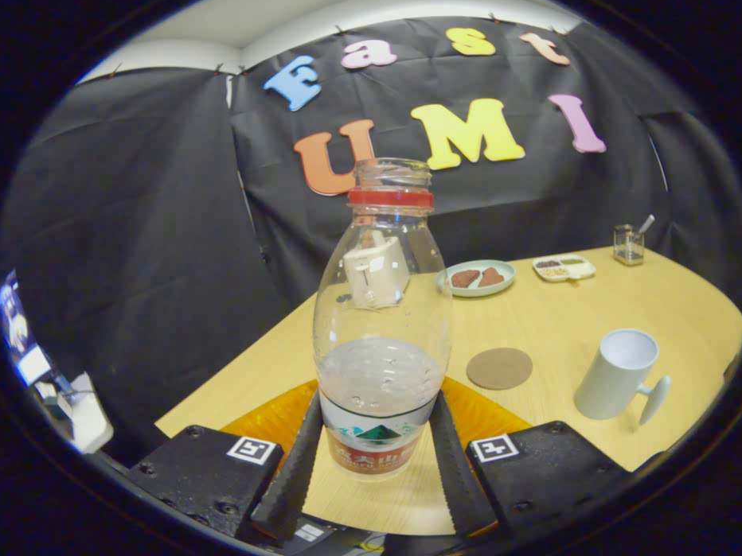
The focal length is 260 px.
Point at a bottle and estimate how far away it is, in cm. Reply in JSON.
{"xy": [383, 302], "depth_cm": 8.9}
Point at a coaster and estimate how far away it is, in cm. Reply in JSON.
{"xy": [499, 367], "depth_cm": 31.5}
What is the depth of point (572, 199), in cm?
65.5
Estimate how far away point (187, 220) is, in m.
0.702
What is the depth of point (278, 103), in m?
0.771
